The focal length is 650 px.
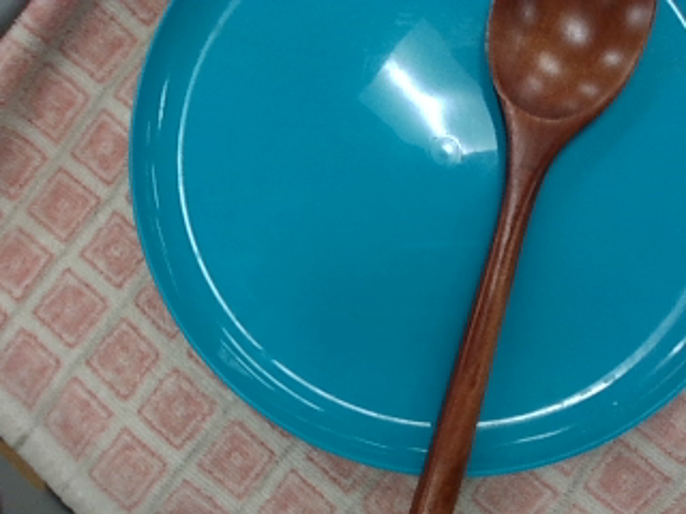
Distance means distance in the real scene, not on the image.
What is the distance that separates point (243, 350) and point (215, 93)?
0.246 ft

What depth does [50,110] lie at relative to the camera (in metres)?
0.199

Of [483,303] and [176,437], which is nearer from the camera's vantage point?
[483,303]

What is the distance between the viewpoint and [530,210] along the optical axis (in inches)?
6.89

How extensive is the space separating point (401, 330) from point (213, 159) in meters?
0.073

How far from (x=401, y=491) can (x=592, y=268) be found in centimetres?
8.1

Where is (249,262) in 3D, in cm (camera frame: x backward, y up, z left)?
(-18.7, -0.2, 3.0)

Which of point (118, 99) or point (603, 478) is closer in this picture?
point (603, 478)

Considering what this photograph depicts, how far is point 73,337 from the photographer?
0.198m

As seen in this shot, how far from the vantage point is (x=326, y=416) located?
7.02 inches

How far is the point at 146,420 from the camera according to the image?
0.629 feet

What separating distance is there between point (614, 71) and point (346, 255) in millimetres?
86

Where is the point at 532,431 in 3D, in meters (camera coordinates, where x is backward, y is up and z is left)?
(-0.174, -0.047, -0.047)

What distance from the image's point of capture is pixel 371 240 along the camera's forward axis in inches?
7.26

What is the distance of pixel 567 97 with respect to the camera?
0.172 m

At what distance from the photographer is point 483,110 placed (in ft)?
0.609

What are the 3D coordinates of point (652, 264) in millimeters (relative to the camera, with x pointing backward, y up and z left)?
(-178, -2, -80)

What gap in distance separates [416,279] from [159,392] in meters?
0.082

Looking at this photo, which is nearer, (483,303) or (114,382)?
(483,303)

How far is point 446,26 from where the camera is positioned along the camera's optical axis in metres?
0.188

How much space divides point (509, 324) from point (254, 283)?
7.2 cm
